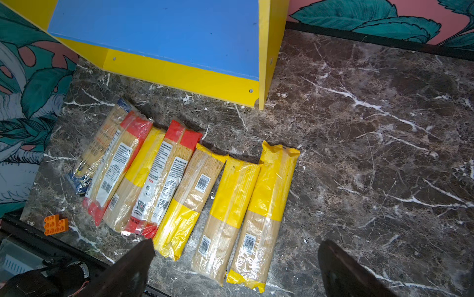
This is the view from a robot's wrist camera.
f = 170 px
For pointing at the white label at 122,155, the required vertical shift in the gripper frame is down.
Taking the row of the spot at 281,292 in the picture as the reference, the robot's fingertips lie above it.
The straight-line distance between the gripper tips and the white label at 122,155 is 0.43 m.
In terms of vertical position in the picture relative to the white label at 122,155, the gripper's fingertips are further down.
